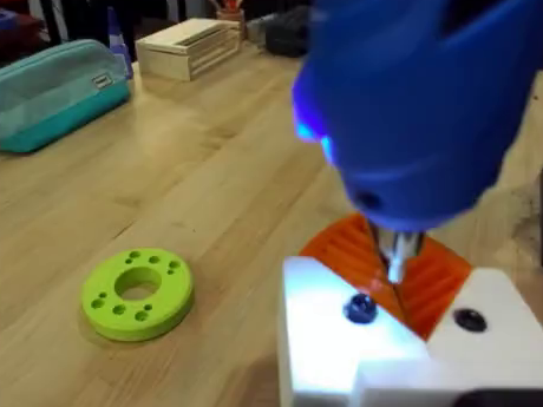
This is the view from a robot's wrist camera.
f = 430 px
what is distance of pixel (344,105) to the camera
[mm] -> Approximately 80 mm
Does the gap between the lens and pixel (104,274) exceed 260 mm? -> Yes
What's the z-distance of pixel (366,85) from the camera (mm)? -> Approximately 75 mm
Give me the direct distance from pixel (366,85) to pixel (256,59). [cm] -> Approximately 82.1 cm
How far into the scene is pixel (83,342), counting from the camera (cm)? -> Approximately 33.0 cm
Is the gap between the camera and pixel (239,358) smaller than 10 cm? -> No
